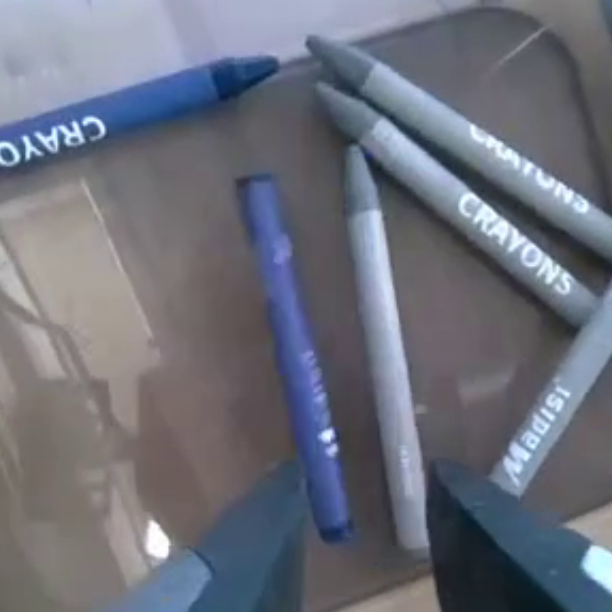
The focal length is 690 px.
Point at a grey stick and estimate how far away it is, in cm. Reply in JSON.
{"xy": [404, 459], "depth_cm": 14.6}
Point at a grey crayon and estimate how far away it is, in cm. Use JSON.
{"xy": [412, 107], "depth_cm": 14.4}
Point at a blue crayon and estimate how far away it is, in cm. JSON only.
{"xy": [37, 139], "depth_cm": 13.5}
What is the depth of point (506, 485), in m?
0.150
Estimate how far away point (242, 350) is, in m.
0.149
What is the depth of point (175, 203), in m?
0.145
